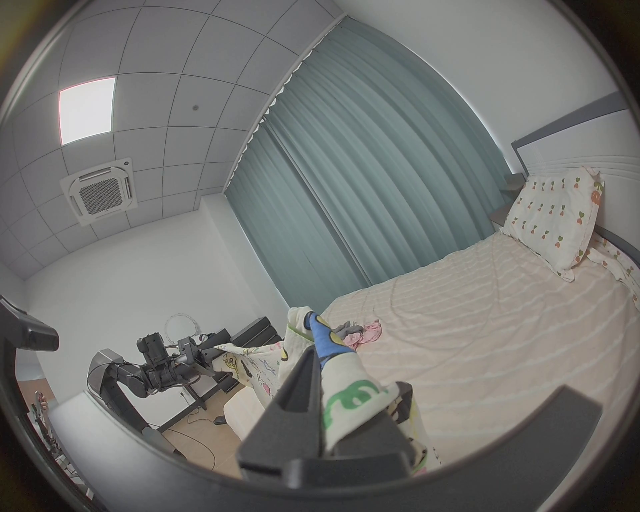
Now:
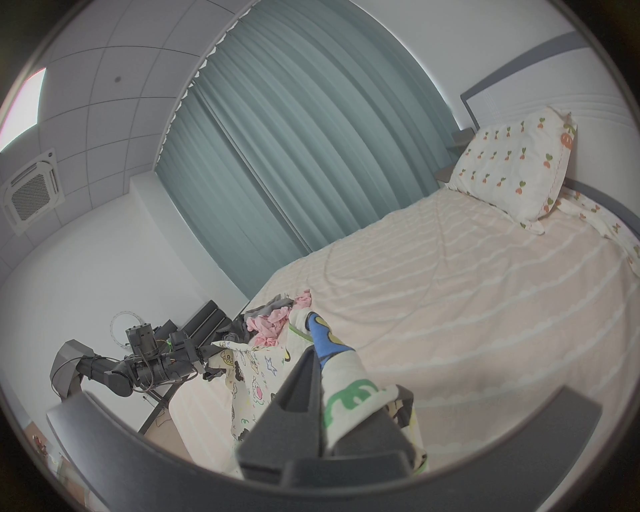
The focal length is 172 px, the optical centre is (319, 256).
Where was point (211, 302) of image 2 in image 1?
[265, 318]
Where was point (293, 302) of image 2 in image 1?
[363, 329]
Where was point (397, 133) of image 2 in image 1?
[456, 177]
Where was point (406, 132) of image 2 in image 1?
[464, 176]
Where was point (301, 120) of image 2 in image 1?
[368, 163]
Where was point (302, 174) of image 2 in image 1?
[368, 212]
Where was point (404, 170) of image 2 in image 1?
[461, 212]
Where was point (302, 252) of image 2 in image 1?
[361, 283]
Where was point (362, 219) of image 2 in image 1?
[422, 257]
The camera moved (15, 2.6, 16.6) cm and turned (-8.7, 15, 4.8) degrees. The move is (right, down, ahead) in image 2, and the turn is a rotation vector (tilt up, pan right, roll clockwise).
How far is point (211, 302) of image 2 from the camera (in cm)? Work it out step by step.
Match in image 1: (265, 318)
Lens distortion: too large to triangulate
Estimated depth ≈ 229.0 cm
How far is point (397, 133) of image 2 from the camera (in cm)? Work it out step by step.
Match in image 1: (456, 177)
Lens distortion: too large to triangulate
Estimated depth ≈ 105.6 cm
